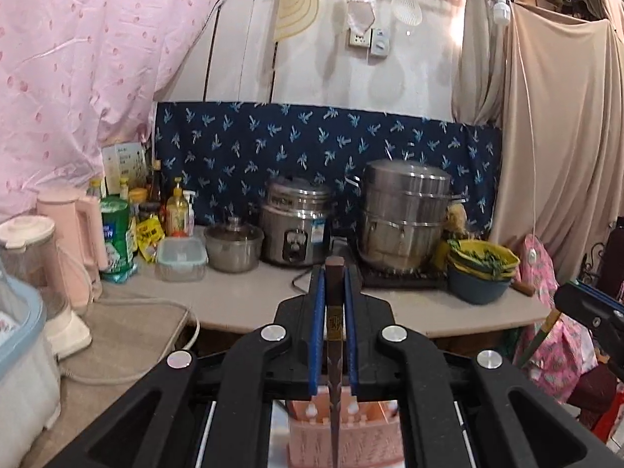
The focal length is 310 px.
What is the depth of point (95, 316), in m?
0.466
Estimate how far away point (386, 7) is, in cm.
119.0
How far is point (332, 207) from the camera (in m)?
1.008
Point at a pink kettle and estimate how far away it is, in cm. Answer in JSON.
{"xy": [76, 238], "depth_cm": 46.1}
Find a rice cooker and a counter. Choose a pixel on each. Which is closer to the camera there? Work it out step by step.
Rice cooker: pixel (295, 228), depth ≈ 91.3 cm
Counter: pixel (254, 298), depth ≈ 74.9 cm
Comparison: 74.9 < 91.3
Answer: counter
